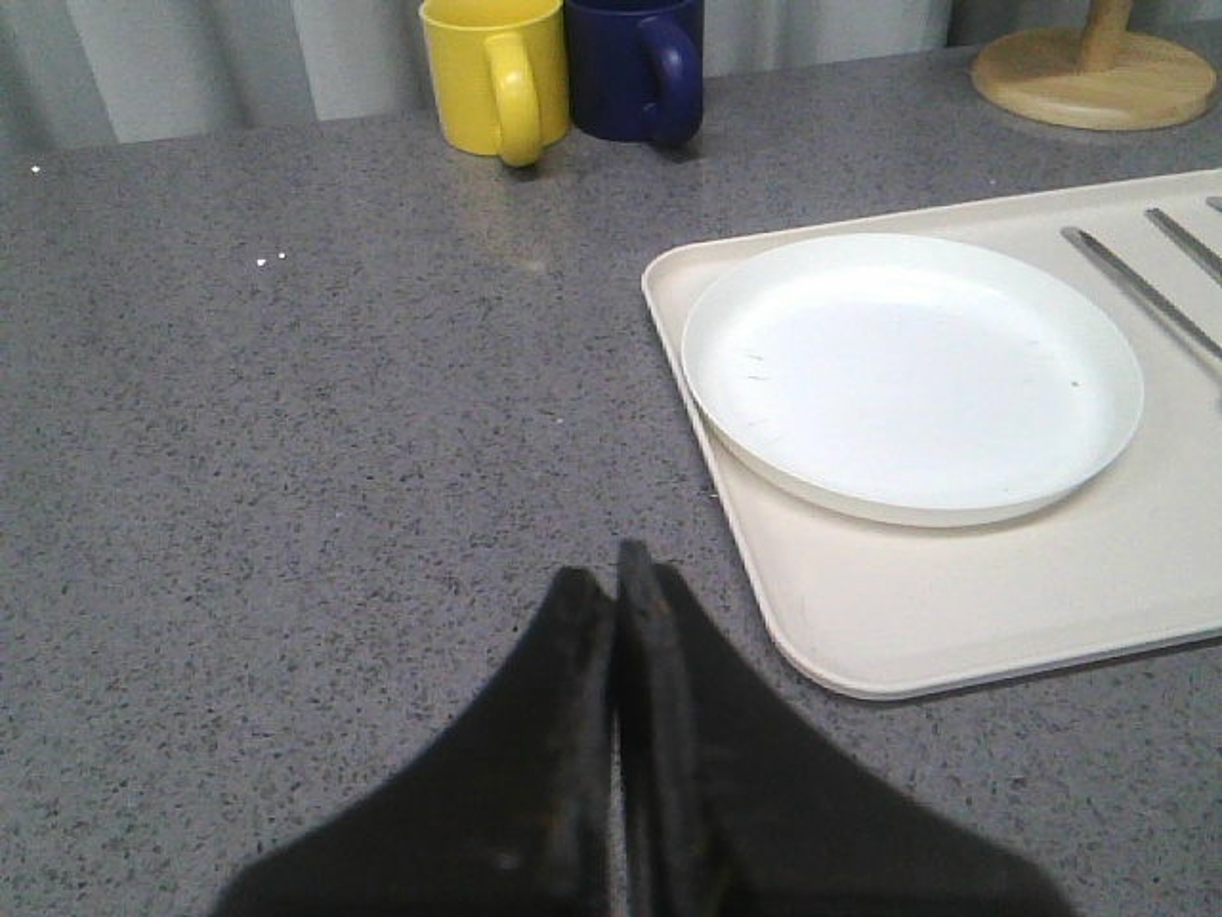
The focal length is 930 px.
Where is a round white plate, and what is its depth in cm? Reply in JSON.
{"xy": [915, 375], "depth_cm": 40.8}
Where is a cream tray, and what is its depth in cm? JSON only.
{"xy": [995, 595], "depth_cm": 32.2}
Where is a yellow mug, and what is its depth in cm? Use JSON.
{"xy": [497, 75], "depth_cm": 53.5}
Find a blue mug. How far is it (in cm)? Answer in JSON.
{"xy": [634, 62], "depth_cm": 56.4}
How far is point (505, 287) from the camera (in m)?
0.484
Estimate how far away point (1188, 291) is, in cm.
44.9
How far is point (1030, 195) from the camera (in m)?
0.502
